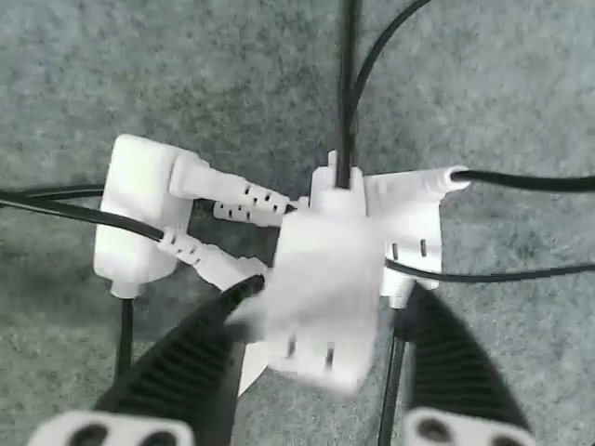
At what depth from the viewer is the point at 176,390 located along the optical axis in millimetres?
84

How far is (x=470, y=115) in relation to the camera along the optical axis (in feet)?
0.633

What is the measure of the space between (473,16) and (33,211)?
20.5 centimetres

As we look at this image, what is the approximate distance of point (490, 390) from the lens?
0.274 ft

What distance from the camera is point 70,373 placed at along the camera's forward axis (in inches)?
6.64

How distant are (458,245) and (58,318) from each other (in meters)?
0.174

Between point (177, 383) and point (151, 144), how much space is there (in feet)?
0.298

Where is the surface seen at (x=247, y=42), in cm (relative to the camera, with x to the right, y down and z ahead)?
(-2.5, -7.6, 17.6)

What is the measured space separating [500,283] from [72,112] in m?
0.200

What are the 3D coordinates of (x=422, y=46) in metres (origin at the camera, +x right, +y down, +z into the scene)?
(0.052, -0.079, 0.188)

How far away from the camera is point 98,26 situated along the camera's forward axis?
166 mm

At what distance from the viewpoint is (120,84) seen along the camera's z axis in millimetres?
168

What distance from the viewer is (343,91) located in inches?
7.13

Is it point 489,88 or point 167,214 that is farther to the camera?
point 489,88

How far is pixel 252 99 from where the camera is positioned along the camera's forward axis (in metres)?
0.177

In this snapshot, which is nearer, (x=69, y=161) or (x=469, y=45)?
(x=69, y=161)

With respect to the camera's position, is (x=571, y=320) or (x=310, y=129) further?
(x=571, y=320)
